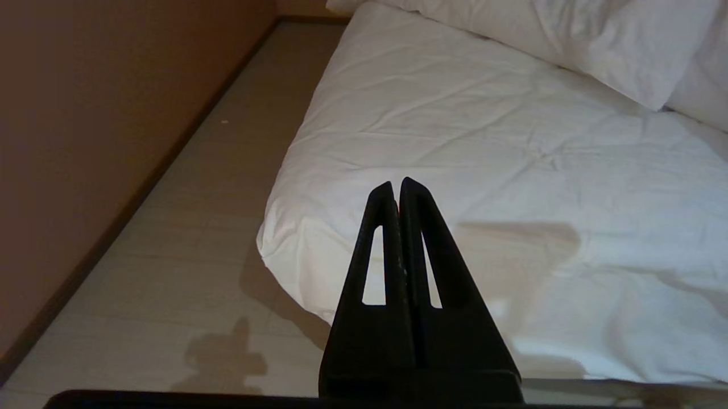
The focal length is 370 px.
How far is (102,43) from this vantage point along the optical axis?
1015 millimetres

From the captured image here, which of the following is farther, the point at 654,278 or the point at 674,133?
the point at 674,133

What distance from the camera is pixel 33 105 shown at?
84.9 centimetres

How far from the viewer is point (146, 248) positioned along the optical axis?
3.508ft

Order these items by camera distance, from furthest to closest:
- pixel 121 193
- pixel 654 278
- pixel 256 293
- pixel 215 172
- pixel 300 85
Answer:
pixel 300 85 → pixel 215 172 → pixel 121 193 → pixel 256 293 → pixel 654 278

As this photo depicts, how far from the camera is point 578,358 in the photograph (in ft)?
1.380

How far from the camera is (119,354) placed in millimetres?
874

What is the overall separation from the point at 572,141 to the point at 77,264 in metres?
1.214

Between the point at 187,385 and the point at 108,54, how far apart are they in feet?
3.050

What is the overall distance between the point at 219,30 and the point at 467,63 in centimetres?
131.1

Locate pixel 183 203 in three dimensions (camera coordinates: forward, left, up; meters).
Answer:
(1.182, 0.596, 0.013)

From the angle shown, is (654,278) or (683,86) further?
(683,86)

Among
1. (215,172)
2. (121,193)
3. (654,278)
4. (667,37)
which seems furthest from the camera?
(215,172)

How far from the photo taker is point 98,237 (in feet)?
3.465

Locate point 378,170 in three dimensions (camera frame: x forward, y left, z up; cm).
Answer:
(48.0, -1.4, 4.7)

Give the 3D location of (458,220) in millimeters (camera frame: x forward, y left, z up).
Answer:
(446, -110, -16)

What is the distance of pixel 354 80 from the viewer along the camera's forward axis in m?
0.659

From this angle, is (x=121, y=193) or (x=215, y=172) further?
(x=215, y=172)

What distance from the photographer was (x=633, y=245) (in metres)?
0.424

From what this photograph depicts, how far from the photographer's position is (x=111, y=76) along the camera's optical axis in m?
1.057

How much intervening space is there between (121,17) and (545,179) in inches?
48.96

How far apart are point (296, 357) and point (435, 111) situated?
635mm

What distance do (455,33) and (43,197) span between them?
1.055 m
